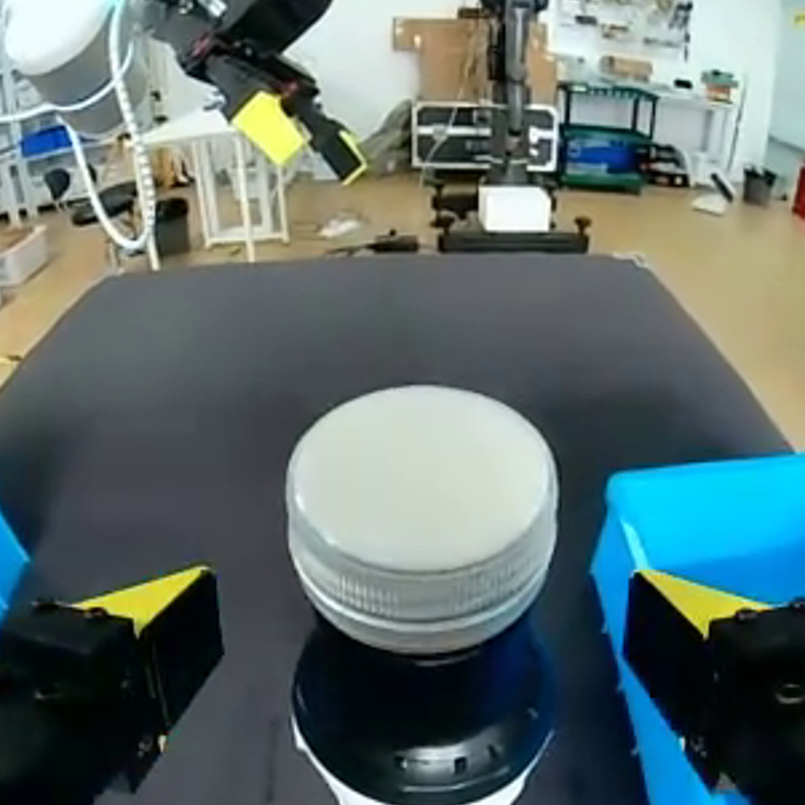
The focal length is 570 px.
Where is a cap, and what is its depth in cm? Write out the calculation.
Pixel: (421, 485)
Edges: (290, 518), (554, 518)
Size in the image = 554 - 290 = 264 px
Real size: about 3.6 cm
Distance from the camera = focal length * real size / size in the image = 570 * 3.6 / 264 = 7.8 cm
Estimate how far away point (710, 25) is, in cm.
344.5
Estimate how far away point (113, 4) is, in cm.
33.0
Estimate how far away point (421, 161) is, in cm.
343.1
